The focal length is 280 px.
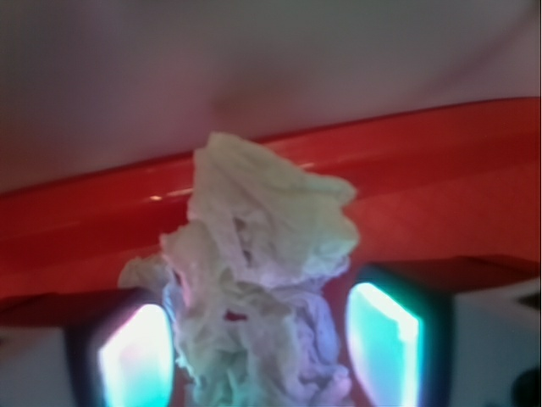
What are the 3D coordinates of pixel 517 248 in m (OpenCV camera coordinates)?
(0.085, 0.014, 0.084)

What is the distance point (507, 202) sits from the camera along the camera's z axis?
0.281ft

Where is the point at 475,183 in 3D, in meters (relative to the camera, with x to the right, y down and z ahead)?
(0.070, -0.008, 0.086)

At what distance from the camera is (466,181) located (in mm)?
86

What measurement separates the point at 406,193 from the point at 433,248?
0.02m

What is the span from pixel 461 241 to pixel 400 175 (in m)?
0.03

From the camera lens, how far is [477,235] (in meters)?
0.08

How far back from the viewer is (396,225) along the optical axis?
0.269ft

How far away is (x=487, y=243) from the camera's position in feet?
0.27

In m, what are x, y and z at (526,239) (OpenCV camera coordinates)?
(0.090, 0.011, 0.084)

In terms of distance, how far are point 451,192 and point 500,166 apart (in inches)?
0.92

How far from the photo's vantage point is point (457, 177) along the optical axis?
0.09m

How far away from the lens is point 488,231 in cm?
8.4

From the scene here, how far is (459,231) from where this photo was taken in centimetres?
8.3

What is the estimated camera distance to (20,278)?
0.261 feet
